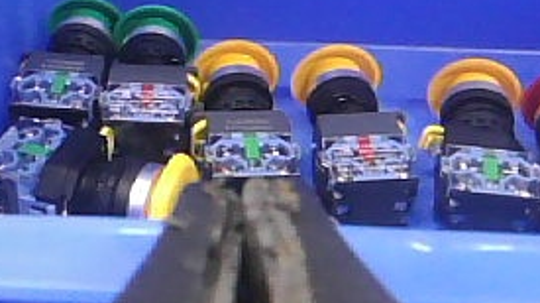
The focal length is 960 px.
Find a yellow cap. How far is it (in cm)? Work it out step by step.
Location: (336, 58)
Endpoints: (294, 78), (376, 60)
Size in the image = √((376 - 294)² + (78 - 60)²) = 84 px
True size ≈ 3.6 cm
Distance from the camera = focal length × true size / size in the image = 960 × 3.6 / 84 = 41.1 cm
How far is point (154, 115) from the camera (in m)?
0.379
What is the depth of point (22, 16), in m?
0.417
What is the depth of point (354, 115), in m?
0.378
